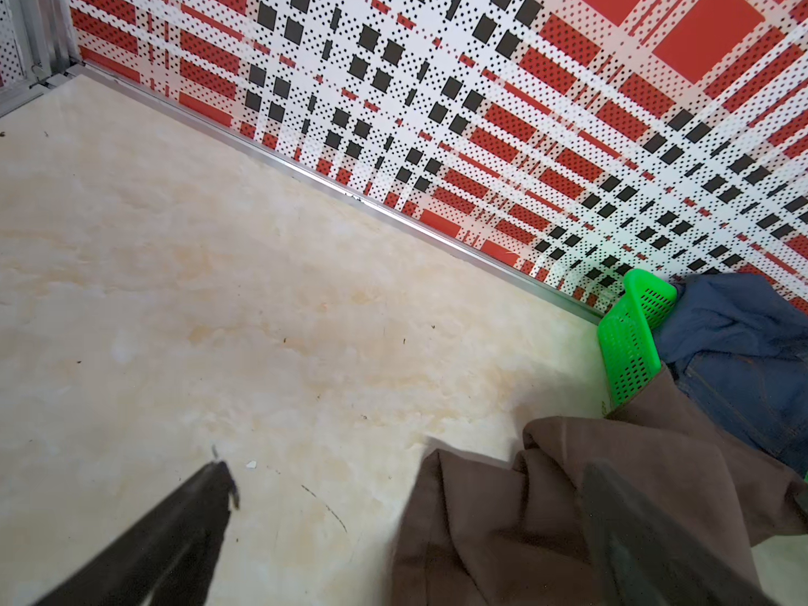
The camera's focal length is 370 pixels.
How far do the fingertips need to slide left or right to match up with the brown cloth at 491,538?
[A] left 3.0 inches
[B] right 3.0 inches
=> [B]
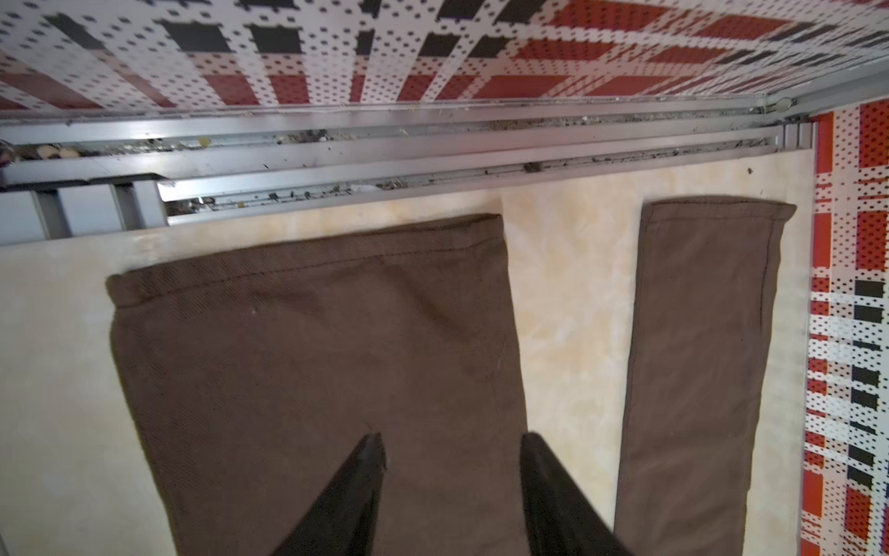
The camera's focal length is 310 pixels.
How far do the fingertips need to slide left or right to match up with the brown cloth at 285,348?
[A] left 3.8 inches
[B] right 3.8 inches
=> [A]
